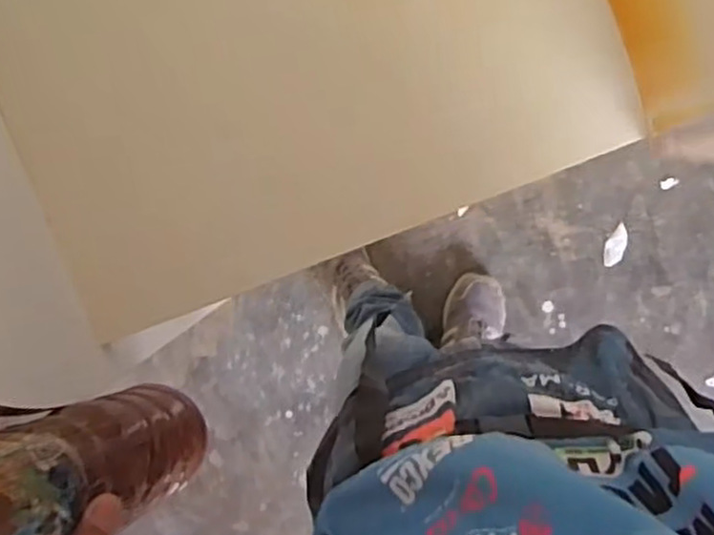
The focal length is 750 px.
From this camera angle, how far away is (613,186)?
133.8 centimetres

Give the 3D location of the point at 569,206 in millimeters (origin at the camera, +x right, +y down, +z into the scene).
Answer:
(389, -110, 1346)

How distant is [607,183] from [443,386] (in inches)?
35.50

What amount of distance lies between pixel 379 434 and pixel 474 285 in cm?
82.6

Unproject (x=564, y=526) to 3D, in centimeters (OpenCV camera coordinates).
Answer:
(10.2, 12.6, 35.8)

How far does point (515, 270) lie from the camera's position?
4.485ft

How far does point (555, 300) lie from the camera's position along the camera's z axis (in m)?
1.393

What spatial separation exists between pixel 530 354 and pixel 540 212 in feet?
2.540

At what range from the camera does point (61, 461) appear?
0.368 meters

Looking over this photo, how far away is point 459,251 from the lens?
4.466ft

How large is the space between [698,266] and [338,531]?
108.9cm

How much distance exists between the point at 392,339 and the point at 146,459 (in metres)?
0.375

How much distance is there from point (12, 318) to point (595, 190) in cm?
110.7

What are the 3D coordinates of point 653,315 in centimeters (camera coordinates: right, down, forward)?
(54.9, 8.9, 135.6)

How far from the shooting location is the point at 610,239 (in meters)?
1.356

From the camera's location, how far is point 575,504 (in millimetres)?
360

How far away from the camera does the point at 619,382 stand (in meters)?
0.556

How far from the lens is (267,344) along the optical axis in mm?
1399
